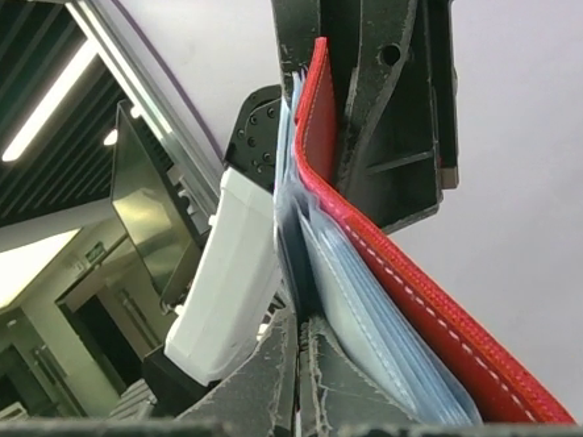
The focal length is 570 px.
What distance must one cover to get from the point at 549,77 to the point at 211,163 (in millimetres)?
438

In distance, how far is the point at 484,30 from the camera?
60.1 centimetres

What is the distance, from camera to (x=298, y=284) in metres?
0.14

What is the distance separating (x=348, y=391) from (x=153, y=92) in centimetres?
76.6

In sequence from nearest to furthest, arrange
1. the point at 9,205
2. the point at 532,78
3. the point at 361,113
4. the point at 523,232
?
the point at 361,113 < the point at 532,78 < the point at 523,232 < the point at 9,205

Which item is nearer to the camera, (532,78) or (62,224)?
(532,78)

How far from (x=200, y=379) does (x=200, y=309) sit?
0.196 ft

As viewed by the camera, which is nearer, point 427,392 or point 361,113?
point 427,392

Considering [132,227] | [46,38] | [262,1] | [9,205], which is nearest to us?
[262,1]

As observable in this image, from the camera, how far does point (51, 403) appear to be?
468.0cm

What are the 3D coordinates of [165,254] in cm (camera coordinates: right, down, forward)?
(-17.4, 5.1, 78.9)

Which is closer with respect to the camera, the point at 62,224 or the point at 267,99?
the point at 267,99

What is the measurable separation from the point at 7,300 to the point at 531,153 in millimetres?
5146

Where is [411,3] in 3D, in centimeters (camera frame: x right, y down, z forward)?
(4.2, -7.6, 20.4)

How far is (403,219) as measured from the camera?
0.22 meters

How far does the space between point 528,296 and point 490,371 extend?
1.944 ft

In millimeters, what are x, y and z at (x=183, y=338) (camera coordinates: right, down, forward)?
(-83, 93, 435)

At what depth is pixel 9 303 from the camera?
4812 mm

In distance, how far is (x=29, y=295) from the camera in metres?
4.80

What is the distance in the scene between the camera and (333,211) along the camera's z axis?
13.1 cm

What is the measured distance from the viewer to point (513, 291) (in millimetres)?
651

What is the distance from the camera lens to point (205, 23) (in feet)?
2.50

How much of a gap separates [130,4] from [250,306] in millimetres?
573
